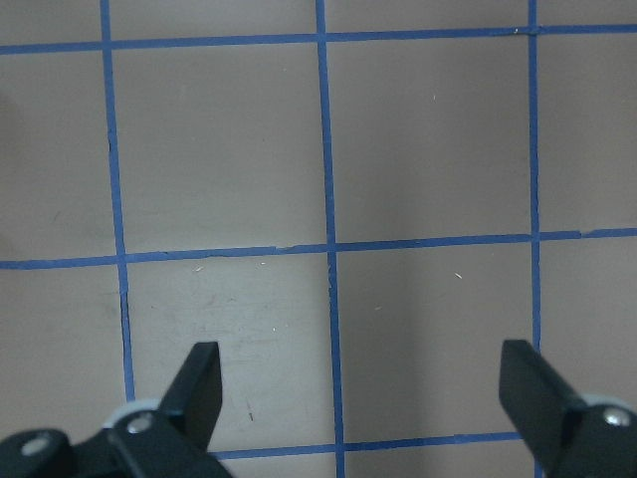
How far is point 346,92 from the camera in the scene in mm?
529

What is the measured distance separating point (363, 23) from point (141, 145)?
286 mm

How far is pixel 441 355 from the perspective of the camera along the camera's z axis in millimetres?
550

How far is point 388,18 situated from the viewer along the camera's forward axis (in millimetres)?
526

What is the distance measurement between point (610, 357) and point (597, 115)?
0.29 meters

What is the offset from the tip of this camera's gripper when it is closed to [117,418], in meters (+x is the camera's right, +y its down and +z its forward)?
(-0.056, 0.000, -0.060)

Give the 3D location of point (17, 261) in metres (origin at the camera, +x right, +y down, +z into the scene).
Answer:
(-0.350, 0.027, 0.524)

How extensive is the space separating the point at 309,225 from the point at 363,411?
0.23m

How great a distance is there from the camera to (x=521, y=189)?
54.3 centimetres

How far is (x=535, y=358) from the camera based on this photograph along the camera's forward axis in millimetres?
127

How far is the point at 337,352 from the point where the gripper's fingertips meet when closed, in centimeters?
39.7

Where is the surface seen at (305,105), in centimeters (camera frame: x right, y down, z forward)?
(-2.5, -15.0, 52.8)

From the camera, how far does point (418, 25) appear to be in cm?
52.8

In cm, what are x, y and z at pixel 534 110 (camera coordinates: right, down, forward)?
(24.1, -14.8, 53.8)

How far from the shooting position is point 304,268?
1.764 feet

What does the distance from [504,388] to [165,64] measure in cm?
50.5

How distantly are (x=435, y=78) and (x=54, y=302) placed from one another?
0.50 metres

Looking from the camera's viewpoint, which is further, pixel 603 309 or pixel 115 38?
pixel 603 309

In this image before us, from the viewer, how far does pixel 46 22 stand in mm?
512

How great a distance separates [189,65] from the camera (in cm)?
52.0

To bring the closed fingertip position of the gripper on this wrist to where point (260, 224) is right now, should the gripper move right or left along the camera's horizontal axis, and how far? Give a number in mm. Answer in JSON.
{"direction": "left", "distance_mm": 87}

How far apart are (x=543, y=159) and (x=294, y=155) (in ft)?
0.95

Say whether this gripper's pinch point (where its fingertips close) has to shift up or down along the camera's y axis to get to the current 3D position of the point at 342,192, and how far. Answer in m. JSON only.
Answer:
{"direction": "up", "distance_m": 0.090}
